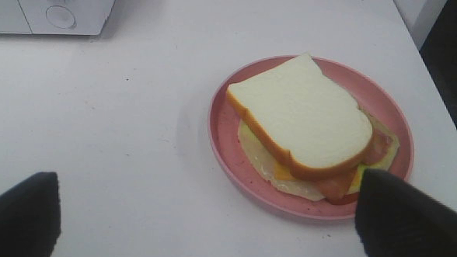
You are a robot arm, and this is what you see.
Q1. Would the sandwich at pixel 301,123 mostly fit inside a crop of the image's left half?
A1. no

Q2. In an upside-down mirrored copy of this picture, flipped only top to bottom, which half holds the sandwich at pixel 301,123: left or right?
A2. right

